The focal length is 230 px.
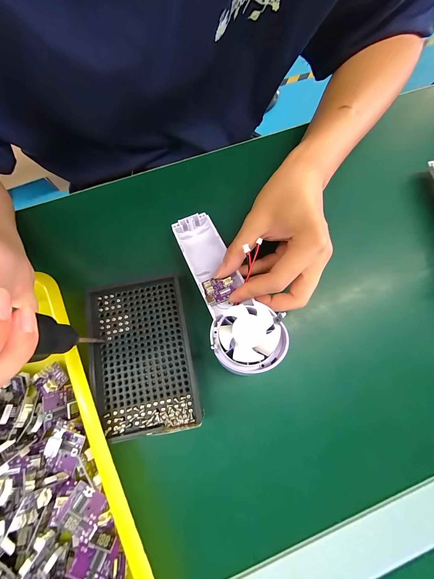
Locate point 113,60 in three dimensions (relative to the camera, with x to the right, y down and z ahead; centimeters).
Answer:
(-8.8, -19.6, 19.6)

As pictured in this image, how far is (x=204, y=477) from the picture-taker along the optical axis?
435mm

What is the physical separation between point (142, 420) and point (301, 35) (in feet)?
1.292

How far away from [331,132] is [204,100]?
0.535 feet

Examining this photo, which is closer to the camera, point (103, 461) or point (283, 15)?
point (103, 461)

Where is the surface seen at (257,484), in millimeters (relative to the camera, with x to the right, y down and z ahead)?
(68, 330, 388)

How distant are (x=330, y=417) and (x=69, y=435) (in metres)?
0.354

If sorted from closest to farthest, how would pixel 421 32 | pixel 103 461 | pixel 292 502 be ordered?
pixel 103 461, pixel 421 32, pixel 292 502

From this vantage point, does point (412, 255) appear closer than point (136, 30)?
No

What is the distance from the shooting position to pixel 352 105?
22.9cm

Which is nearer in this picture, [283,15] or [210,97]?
[283,15]

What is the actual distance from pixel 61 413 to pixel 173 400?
3.76 inches

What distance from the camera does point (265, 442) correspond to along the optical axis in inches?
16.32

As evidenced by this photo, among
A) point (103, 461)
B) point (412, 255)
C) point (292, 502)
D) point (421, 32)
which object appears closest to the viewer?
point (103, 461)

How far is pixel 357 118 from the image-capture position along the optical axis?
0.235 meters

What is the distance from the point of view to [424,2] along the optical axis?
8.74 inches

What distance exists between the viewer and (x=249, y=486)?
1.294ft

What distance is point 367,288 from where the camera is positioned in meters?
0.433

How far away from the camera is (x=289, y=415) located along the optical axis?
41.1 cm

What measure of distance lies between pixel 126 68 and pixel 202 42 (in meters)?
0.076

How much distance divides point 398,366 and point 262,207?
0.278m

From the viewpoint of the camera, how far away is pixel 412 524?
1.013ft

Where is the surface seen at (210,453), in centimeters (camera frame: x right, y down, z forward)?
(-1.2, 32.3, 45.2)
